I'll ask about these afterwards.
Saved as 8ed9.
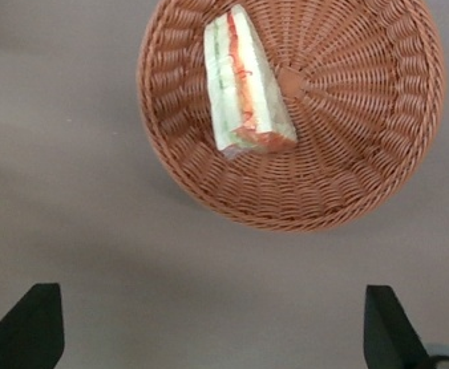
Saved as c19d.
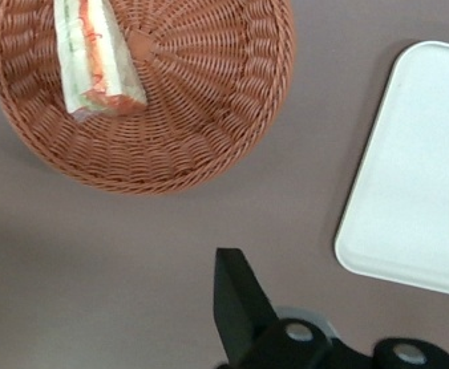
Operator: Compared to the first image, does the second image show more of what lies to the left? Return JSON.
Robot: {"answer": "no"}
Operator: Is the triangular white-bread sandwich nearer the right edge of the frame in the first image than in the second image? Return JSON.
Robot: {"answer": "yes"}
